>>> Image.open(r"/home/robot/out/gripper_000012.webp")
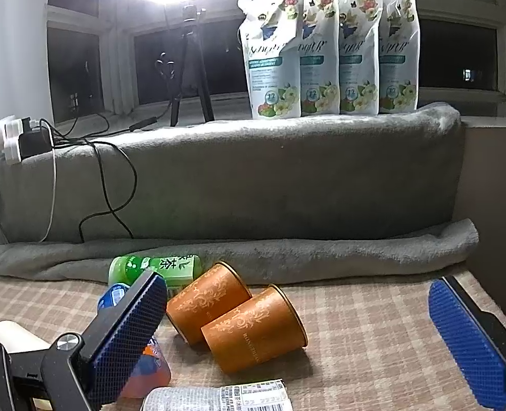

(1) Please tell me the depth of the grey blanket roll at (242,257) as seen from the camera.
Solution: around 41.4 centimetres
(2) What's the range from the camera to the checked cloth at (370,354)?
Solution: around 27.8 centimetres
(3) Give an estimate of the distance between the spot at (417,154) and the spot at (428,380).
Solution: around 28.8 centimetres
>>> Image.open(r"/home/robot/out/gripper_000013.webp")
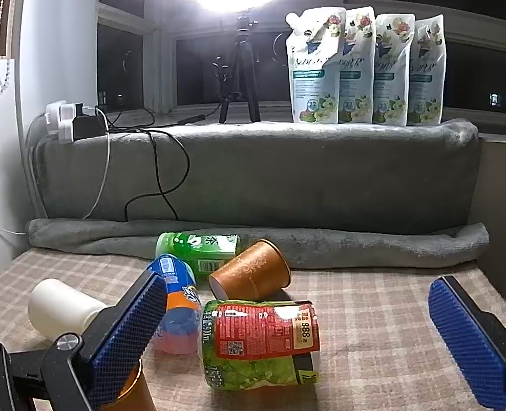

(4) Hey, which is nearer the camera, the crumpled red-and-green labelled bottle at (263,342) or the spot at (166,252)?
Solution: the crumpled red-and-green labelled bottle at (263,342)
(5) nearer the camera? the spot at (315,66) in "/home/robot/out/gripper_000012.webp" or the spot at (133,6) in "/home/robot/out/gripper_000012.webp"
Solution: the spot at (315,66) in "/home/robot/out/gripper_000012.webp"
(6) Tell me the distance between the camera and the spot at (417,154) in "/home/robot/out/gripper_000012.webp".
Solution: around 37.9 centimetres
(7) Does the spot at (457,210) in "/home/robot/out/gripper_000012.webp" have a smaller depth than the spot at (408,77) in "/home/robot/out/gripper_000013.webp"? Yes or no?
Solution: yes
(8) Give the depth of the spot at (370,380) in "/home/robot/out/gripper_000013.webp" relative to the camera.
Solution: around 25.2 centimetres
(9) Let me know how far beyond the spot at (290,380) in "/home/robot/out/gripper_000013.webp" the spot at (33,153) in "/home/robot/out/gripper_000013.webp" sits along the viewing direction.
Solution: around 30.9 centimetres
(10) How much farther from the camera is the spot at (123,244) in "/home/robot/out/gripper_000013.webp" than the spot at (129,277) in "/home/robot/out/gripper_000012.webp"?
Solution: 14.8 centimetres
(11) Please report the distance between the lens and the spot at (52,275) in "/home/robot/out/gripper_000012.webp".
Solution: around 44.9 centimetres
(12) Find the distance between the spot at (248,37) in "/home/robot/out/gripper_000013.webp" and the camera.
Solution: around 52.2 centimetres
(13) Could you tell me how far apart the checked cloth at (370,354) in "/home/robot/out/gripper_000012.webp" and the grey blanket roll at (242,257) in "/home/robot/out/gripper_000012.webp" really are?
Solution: around 20.6 centimetres
